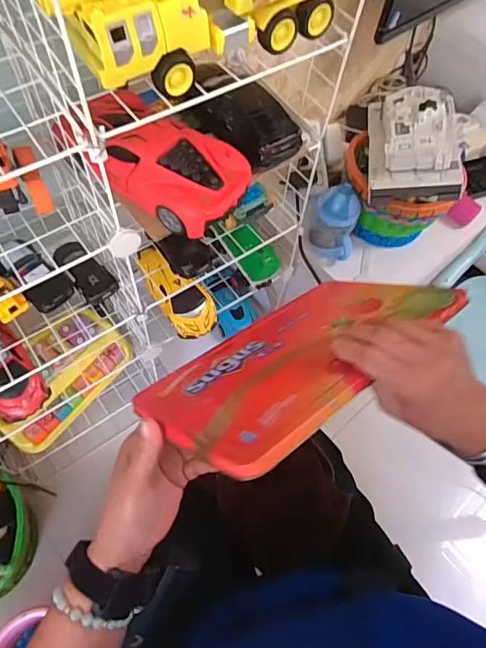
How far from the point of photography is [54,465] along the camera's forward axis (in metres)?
0.952

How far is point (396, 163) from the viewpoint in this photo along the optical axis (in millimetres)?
677

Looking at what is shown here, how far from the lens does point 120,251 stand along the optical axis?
512 millimetres

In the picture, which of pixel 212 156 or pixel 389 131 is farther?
pixel 389 131

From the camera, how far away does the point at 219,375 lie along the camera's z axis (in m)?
0.398

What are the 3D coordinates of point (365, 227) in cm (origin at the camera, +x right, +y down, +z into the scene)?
(22.7, -17.9, 84.0)

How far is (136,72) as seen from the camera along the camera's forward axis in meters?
0.394

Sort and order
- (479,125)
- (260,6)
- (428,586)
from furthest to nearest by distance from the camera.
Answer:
(479,125), (428,586), (260,6)

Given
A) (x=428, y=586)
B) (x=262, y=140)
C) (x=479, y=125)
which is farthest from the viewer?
(x=479, y=125)

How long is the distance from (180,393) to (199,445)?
8.6cm

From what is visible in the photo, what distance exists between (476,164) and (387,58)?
1.001 feet

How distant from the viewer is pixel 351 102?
3.404 feet

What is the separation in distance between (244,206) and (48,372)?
1.509 feet

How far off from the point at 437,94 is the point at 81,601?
31.11 inches

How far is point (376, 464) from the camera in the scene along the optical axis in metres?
0.972

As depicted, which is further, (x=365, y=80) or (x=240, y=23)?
(x=365, y=80)

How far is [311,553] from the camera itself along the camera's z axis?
52.2 cm

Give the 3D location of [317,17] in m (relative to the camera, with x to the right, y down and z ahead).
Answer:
(0.075, -0.310, 0.461)

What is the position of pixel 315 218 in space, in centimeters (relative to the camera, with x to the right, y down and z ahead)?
(12.9, -18.9, 81.5)

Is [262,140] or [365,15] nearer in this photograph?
[262,140]

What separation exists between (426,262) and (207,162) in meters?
0.556

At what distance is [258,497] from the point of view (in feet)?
1.806

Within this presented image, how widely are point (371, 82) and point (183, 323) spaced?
0.727 metres
